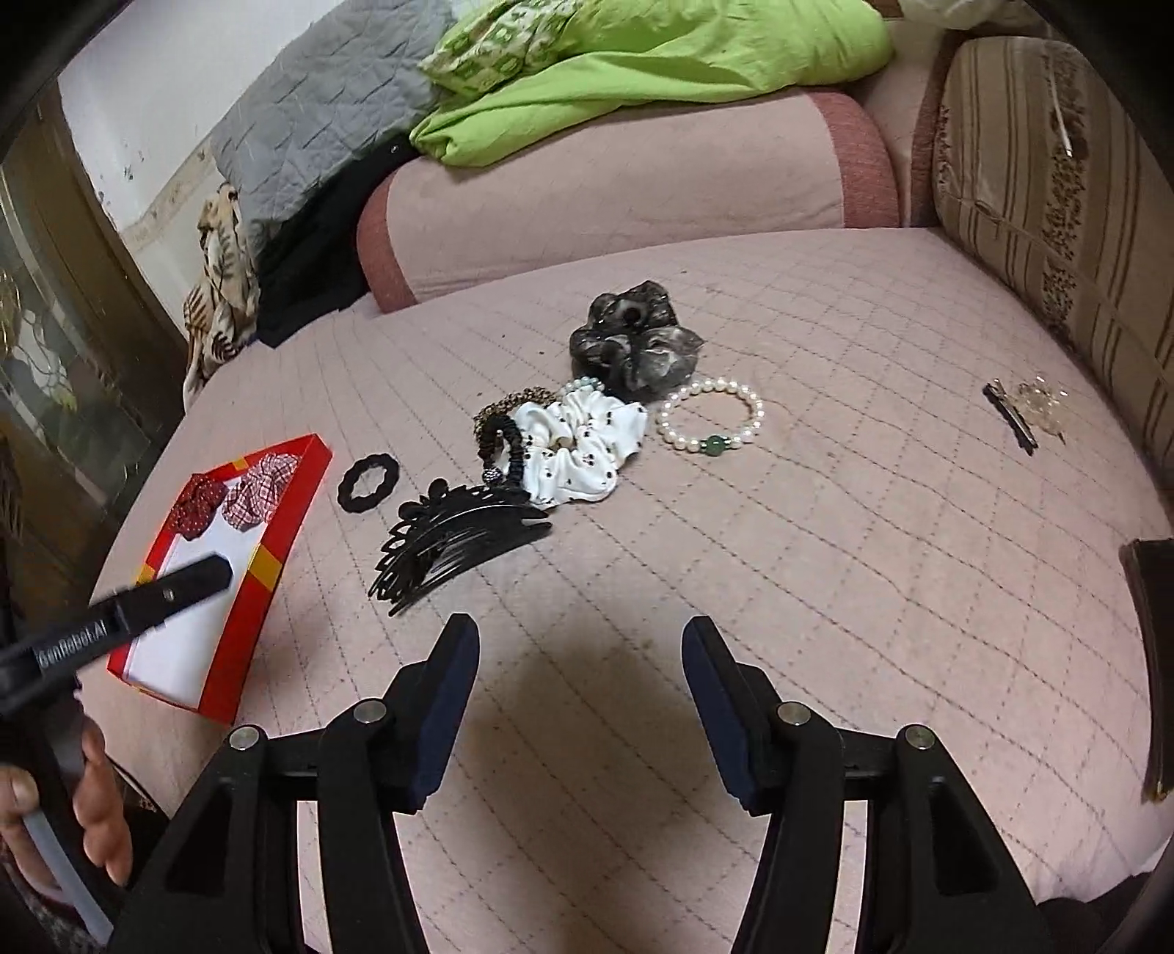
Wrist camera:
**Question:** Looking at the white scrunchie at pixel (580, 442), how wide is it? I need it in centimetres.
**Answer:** 6.8 centimetres

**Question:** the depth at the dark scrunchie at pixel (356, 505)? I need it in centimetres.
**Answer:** 31.5 centimetres

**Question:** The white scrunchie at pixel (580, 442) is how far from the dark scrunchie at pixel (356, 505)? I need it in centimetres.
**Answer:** 18.3 centimetres

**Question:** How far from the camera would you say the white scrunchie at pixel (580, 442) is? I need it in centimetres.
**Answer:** 25.7 centimetres

